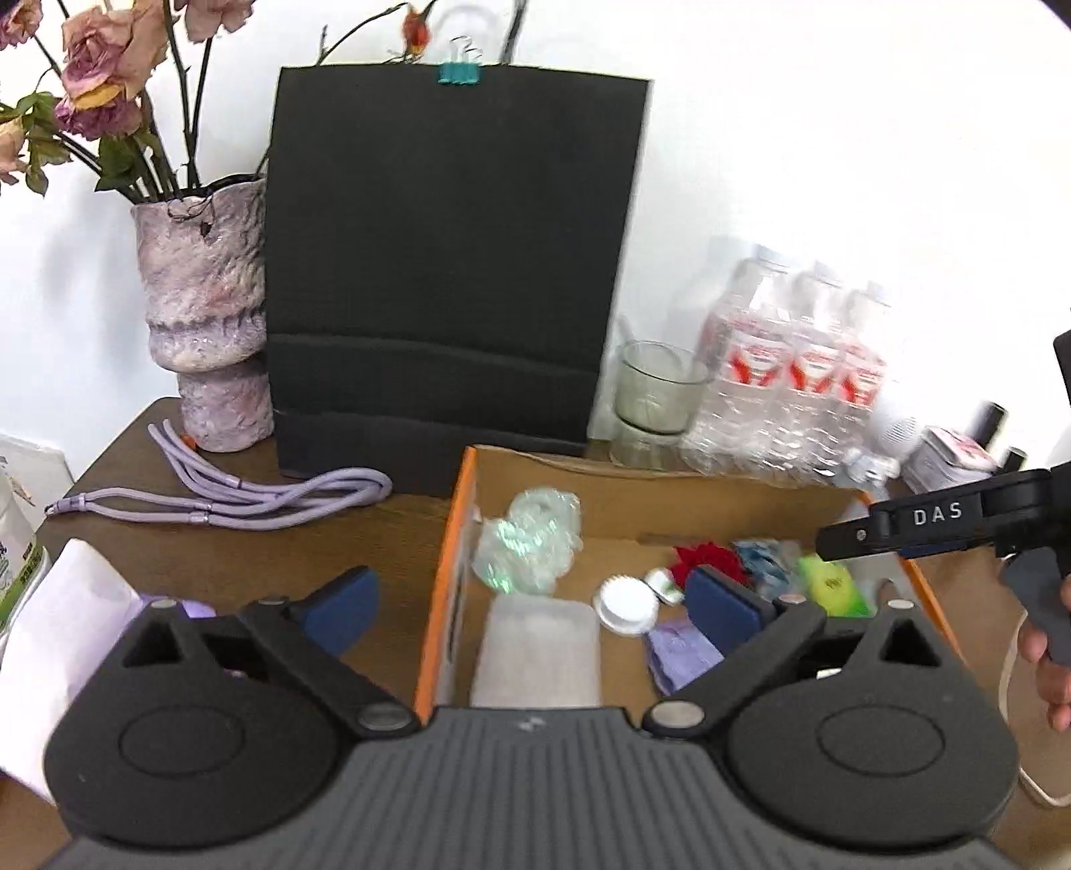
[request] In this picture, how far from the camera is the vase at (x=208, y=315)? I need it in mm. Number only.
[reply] 319
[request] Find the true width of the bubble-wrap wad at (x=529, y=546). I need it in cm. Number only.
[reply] 6.2
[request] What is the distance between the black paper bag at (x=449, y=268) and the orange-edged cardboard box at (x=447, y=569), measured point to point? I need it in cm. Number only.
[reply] 19.1
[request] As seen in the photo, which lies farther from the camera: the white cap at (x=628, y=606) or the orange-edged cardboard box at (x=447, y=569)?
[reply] white cap
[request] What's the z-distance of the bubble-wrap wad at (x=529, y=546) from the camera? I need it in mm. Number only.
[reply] 301
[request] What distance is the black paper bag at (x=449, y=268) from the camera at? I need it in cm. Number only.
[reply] 31.1
